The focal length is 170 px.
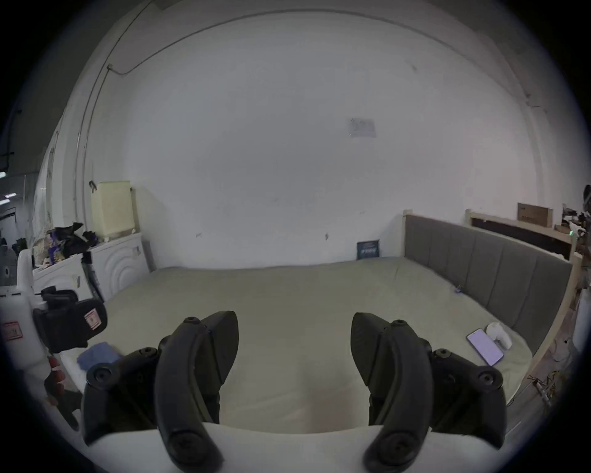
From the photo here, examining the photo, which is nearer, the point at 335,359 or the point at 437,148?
the point at 335,359

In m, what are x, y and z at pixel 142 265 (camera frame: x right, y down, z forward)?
(-1.326, 0.249, 1.120)

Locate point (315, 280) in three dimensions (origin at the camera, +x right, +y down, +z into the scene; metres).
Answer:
(0.111, 0.243, 0.955)

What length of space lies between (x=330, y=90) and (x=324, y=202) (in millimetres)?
895

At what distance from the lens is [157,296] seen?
2.546 ft

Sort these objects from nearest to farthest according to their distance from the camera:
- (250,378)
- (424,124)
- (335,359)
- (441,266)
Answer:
(250,378), (335,359), (441,266), (424,124)

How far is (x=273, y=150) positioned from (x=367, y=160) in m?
0.671

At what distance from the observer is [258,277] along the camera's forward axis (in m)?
1.046

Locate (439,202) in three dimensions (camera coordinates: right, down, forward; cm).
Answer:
(119.7, -28.4, 111.8)

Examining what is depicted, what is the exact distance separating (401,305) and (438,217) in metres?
1.033

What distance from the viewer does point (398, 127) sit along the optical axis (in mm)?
1028

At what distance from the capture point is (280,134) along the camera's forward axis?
1.089 m

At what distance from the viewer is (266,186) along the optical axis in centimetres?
116.1

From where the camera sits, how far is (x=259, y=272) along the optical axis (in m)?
1.134

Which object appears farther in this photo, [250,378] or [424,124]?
[424,124]

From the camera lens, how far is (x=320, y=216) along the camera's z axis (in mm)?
1192

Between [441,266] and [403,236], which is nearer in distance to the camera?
[441,266]

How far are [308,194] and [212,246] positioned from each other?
32.13 inches

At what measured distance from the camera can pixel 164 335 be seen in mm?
485

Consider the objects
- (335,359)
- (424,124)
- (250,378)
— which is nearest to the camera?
(250,378)

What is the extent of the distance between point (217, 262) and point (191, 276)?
240 mm

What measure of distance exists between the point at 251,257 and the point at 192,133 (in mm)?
1111

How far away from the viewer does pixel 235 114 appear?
1056mm
